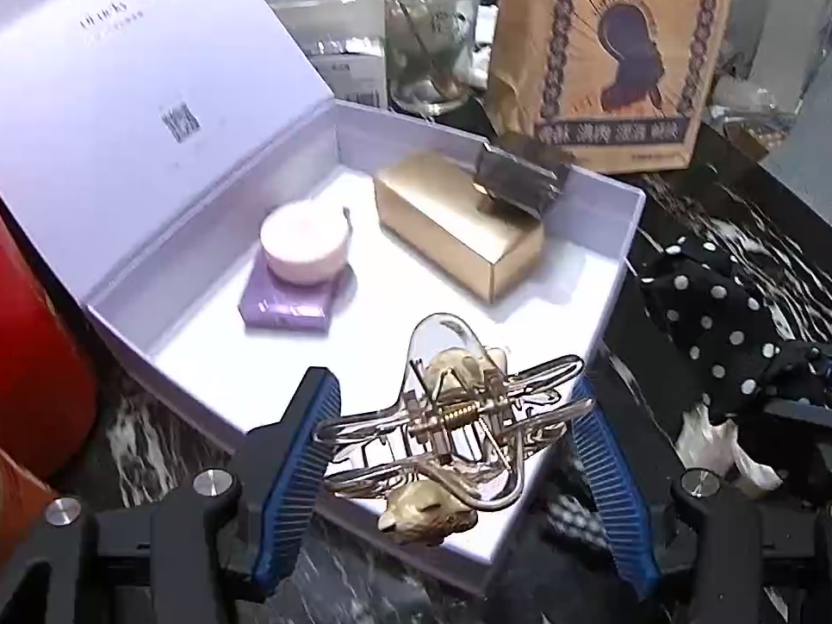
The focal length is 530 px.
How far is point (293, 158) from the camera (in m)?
0.34
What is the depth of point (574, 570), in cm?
19.5
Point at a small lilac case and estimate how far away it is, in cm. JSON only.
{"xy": [273, 303], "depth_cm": 27.6}
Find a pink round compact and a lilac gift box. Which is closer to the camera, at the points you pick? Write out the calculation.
Pink round compact: at (307, 237), depth ≈ 28.3 cm
Lilac gift box: at (125, 89), depth ≈ 25.1 cm
Comparison: 25.1 < 28.3
Closer: lilac gift box
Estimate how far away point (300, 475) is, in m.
0.09
